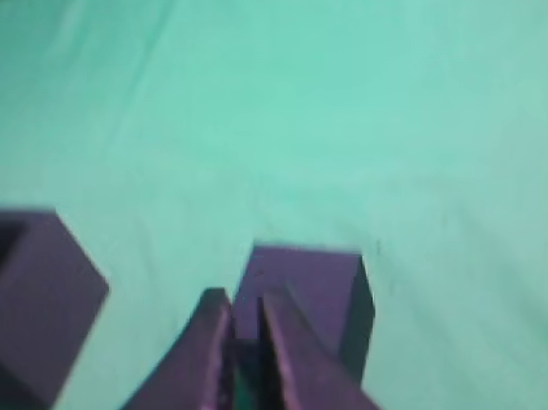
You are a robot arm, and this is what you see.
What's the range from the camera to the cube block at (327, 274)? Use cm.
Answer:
approx. 28.8 centimeters
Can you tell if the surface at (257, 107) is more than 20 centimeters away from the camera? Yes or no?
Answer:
yes
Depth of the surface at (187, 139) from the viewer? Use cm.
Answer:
approx. 45.5 centimeters
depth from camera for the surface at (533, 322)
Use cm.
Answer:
approx. 30.9 centimeters
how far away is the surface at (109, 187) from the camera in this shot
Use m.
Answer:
approx. 0.442 meters
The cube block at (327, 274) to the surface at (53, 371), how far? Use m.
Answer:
approx. 0.156 meters
